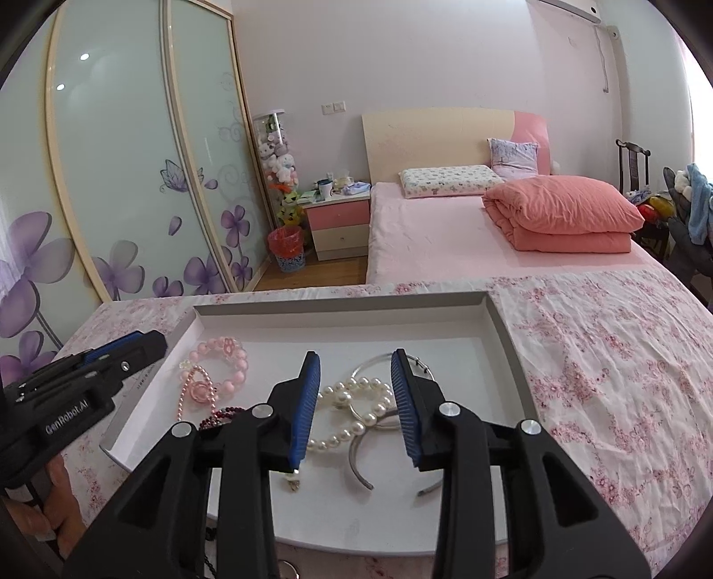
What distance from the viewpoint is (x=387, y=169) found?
1.858 metres

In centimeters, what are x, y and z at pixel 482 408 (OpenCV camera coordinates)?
(9.0, 8.5, 16.8)

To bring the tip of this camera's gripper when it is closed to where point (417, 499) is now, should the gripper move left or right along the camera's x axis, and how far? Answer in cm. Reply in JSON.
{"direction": "right", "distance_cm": 3.5}

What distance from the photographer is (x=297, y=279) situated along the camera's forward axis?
184.7cm

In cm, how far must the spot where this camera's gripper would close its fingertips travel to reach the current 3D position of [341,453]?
8.0

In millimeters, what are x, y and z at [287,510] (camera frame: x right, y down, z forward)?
(-43, 138, 126)

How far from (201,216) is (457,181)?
149.5cm

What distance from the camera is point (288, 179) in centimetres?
185.1

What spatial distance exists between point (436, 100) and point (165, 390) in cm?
217.1

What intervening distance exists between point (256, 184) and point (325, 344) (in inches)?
80.22

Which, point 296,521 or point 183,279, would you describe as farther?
point 183,279

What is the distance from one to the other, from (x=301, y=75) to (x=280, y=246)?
133.2cm

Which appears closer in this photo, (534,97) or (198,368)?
(198,368)

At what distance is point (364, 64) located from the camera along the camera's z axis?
149.3 cm

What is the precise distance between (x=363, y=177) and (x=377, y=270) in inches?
50.81

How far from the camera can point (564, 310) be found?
0.766 feet

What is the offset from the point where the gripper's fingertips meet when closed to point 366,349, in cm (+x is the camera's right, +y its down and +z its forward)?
(0.8, 1.7, 11.0)

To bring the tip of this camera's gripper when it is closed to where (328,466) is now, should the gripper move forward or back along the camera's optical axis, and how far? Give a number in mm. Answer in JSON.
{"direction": "forward", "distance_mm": 23}

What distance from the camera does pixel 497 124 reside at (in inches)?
61.72

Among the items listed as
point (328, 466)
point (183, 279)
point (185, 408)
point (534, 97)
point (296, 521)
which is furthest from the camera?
point (534, 97)

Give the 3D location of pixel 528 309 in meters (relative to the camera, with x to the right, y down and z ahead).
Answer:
(0.179, 0.021, 0.245)

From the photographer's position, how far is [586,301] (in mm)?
234

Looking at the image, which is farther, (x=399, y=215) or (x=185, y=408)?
(x=399, y=215)

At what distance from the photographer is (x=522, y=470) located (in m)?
0.051

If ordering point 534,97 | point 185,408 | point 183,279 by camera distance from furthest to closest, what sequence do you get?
point 534,97
point 183,279
point 185,408

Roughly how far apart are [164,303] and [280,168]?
5.514ft

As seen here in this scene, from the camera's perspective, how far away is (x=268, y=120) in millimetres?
1630
